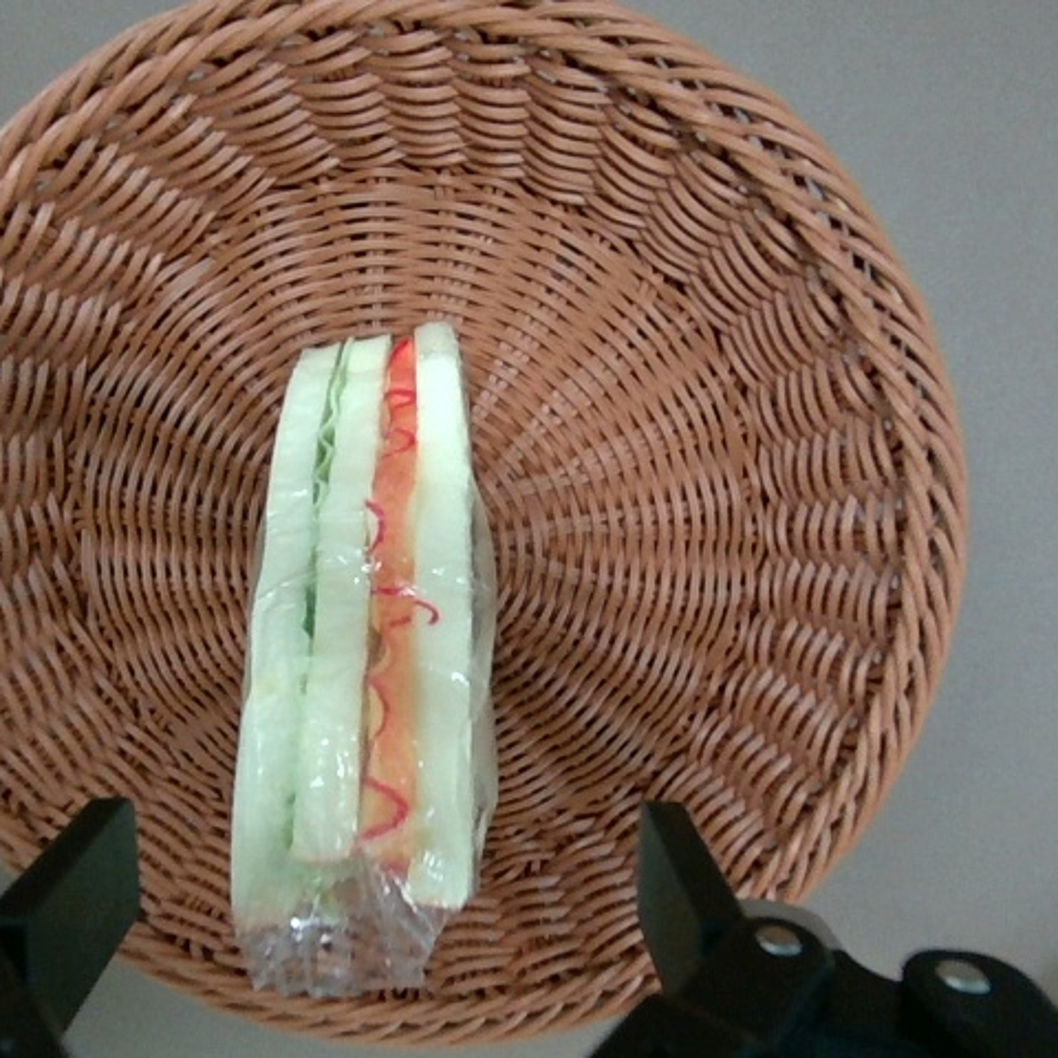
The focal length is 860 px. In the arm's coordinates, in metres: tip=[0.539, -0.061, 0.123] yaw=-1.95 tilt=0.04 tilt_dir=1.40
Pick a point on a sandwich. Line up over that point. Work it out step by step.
Sandwich: at (375, 640)
Where the gripper would land: (396, 803)
Gap right in the image ≈ -0.007 m
Gap up in the image ≈ 0.027 m
Image right, in the arm's axes = (cos(yaw), sin(yaw)) = (cos(-1.95), sin(-1.95)) = (-0.370, -0.929)
Image up, in the arm's axes = (-sin(yaw), cos(yaw)) = (0.929, -0.370)
Move = gap right × image right + gap up × image up = -0.007 × (-0.370, -0.929) + 0.027 × (0.929, -0.370) = (0.028, -0.003) m
Target = tip + move = (0.539, -0.061) + (0.028, -0.003) = (0.567, -0.064) m
Length of the move = √(0.028² + (-0.003)²) = 0.028 m
Lined up to begin with (within 0.02 m)? 0.028 ≥ 0.02, so no
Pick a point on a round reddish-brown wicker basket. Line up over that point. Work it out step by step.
Round reddish-brown wicker basket: at (739, 508)
Where the gripper would land: (396, 803)
Gap right in the image ≈ 0.093 m
Gap up in the image ≈ 0.044 m
Image right, in the arm's axes = (cos(yaw), sin(yaw)) = (cos(-1.95), sin(-1.95)) = (-0.370, -0.929)
Image up, in the arm's axes = (-sin(yaw), cos(yaw)) = (0.929, -0.370)
Move = gap right × image right + gap up × image up = 0.093 × (-0.370, -0.929) + 0.044 × (0.929, -0.370) = (0.006, -0.103) m
Target = tip + move = (0.539, -0.061) + (0.006, -0.103) = (0.545, -0.164) m
Length of the move = √(0.006² + (-0.103)²) = 0.103 m
Lined up to begin with (within 0.02 m)? 0.103 ≥ 0.02, so no
